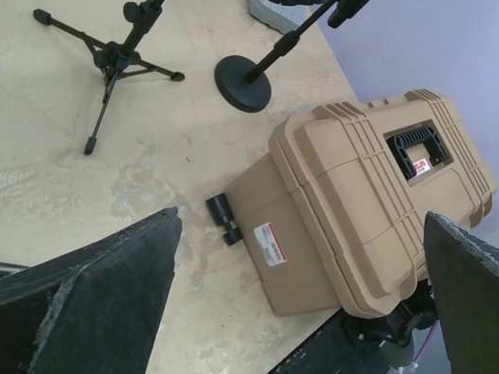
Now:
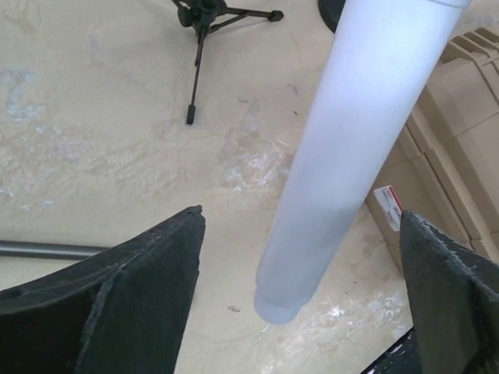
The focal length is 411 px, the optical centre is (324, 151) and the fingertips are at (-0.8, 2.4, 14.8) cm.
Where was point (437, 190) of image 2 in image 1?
[311, 217]
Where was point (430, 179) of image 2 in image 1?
[306, 207]
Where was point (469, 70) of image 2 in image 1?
[336, 126]
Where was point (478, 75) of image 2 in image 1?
[343, 130]
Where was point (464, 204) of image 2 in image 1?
[331, 225]
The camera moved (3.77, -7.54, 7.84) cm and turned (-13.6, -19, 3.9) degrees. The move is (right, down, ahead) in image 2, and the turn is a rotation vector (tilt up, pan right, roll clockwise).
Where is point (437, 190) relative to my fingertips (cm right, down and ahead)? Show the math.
Same point in image 1: (311, 217)
Lens distortion: small
With the camera's turn undone = (311, 217) rotated by (13.6, 19, -3.9) degrees = (452, 115)
Shift in y = 115 − 190 = -75 px
Pixels from centre = 115 − 151 = -36 px
Depth = (focal length × move down − pixels from centre × move ahead) ÷ shift = (411 × (-7.54) − (-36) × 7.84) ÷ (-75) = (-3098.94 − (-282.24)) ÷ (-75) = -2816.7 ÷ (-75) = 37.6 cm
Right of the camera = (x − centre x) × depth ÷ focal length = (437 − 324) × 37.6 ÷ 411 = 10.3 cm
Down from the camera = (y − centre y) × depth ÷ focal length = (190 − 151) × 37.6 ÷ 411 = 3.6 cm
From the fingertips = (right, down, depth) − fingertips = (10.3, 3.6, 37.6) − (-0.8, 2.4, 14.8) = (11.1, 1.2, 22.8) cm
Between the fingers? no
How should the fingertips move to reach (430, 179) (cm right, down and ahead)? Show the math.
Same point in image 1: (306, 207)
Lens distortion: small
With the camera's turn undone = (306, 207) rotated by (13.6, 19, -3.9) degrees = (447, 105)
Shift in y = 105 − 179 = -74 px
Pixels from centre = 105 − 151 = -46 px
Depth = (focal length × move down − pixels from centre × move ahead) ÷ shift = (411 × (-7.54) − (-46) × 7.84) ÷ (-74) = (-3098.94 − (-360.64)) ÷ (-74) = -2738.3 ÷ (-74) = 37.0 cm
Right of the camera = (x − centre x) × depth ÷ focal length = (430 − 324) × 37.0 ÷ 411 = 9.5 cm
Down from the camera = (y − centre y) × depth ÷ focal length = (179 − 151) × 37.0 ÷ 411 = 2.5 cm
From the fingertips = (right, down, depth) − fingertips = (9.5, 2.5, 37.0) − (-0.8, 2.4, 14.8) = (10.3, 0.1, 22.2) cm
Between the fingers? no
